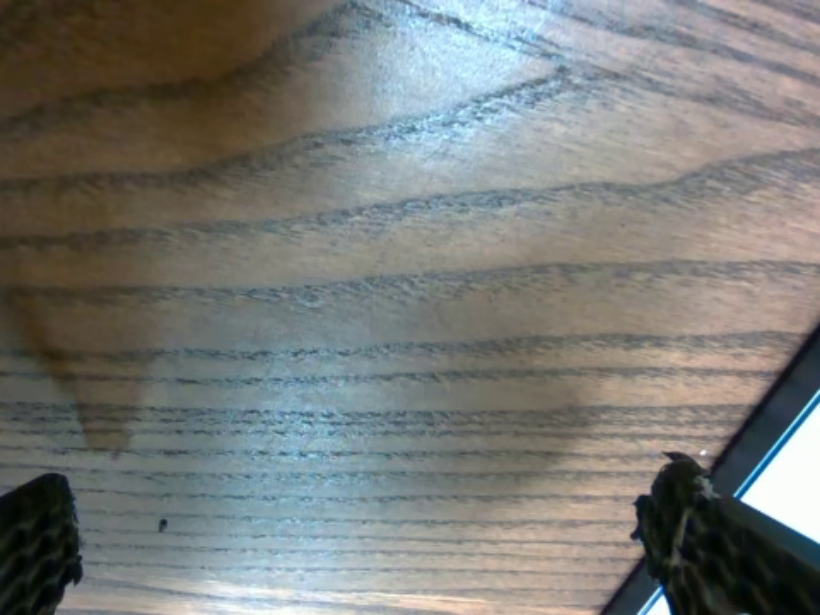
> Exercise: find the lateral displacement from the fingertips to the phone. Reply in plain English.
4.1 inches to the right, approximately.
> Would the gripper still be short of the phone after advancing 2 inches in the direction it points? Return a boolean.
False
